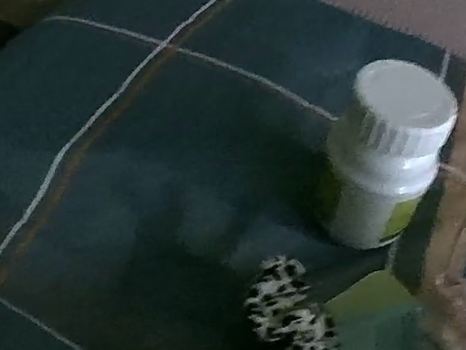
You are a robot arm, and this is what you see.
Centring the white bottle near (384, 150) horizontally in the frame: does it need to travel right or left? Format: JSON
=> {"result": "left"}
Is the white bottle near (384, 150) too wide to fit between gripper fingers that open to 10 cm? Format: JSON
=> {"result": false}
